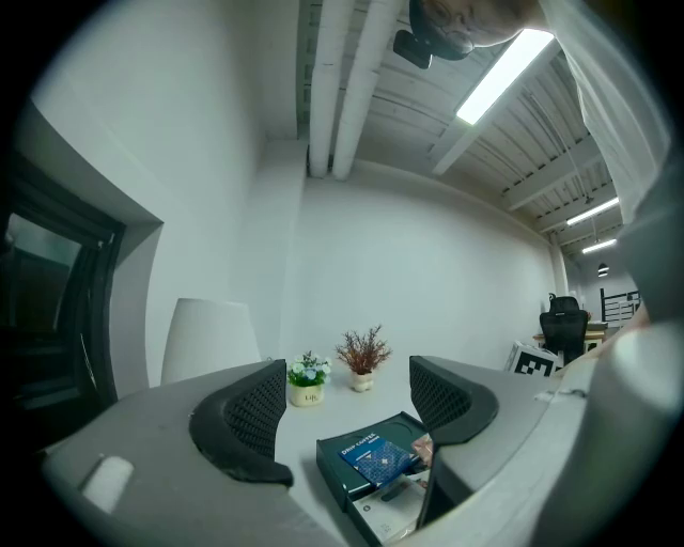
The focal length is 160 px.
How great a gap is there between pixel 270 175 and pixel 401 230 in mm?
1216

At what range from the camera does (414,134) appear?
129.2cm

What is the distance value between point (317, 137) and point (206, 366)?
4.708ft

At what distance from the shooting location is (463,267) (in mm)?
1475

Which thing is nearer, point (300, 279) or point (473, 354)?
point (300, 279)

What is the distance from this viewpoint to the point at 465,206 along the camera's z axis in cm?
162.4

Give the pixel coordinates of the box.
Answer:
(338, 458)

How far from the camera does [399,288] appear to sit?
4.366 ft

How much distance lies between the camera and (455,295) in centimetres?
141.4

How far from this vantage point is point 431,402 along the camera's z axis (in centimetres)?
6.3

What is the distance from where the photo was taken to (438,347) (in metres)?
1.31

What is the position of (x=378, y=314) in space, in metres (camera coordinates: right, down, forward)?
(0.293, 0.327, 1.273)

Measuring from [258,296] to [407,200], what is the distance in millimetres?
1584

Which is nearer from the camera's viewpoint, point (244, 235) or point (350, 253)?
point (244, 235)

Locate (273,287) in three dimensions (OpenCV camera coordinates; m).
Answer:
(-0.439, 0.084, 0.963)

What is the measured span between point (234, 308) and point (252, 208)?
1059 mm

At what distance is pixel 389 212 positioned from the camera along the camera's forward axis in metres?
1.43

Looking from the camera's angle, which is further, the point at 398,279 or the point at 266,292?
the point at 398,279
